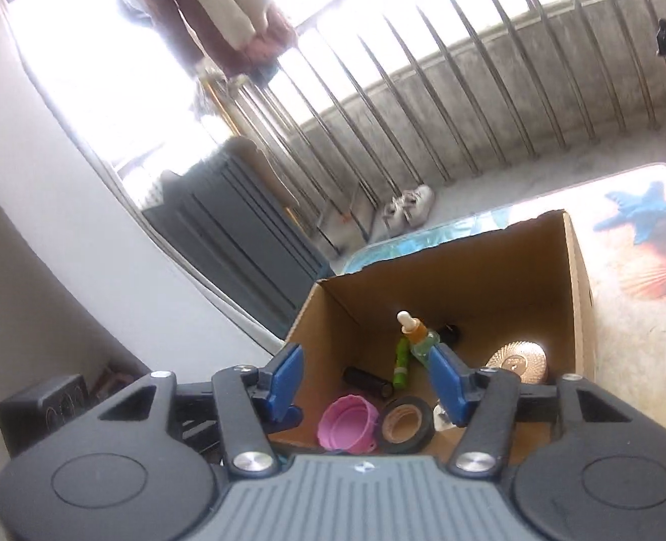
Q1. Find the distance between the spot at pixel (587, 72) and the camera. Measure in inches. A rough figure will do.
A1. 44

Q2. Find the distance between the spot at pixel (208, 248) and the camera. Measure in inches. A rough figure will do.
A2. 51

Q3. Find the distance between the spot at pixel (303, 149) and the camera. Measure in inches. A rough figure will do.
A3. 84

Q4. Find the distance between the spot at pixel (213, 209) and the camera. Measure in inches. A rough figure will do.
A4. 52

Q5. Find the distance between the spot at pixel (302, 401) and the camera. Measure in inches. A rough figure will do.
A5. 17

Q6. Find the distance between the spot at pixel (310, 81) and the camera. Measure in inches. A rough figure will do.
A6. 69

